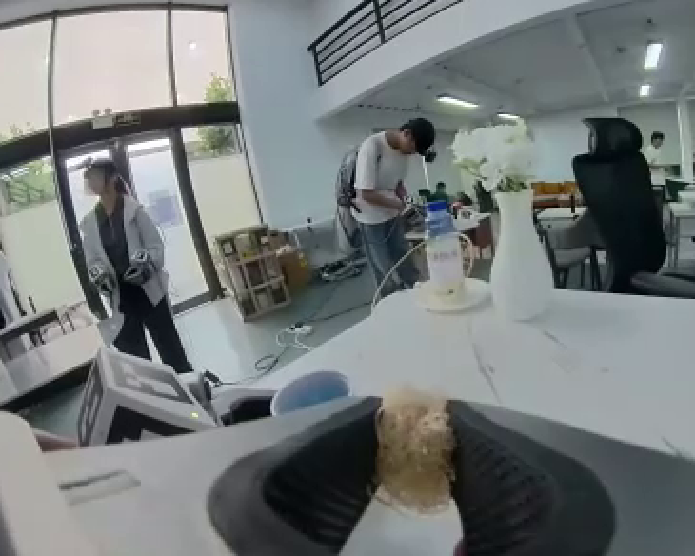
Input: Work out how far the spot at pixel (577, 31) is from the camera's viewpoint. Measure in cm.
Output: Around 172.6cm.
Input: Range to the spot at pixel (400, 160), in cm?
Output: The spot at pixel (400, 160) sits about 172.6cm away.
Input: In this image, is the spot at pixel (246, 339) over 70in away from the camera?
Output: yes
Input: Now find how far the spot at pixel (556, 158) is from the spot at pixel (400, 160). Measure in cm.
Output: Looks like 471.0cm.
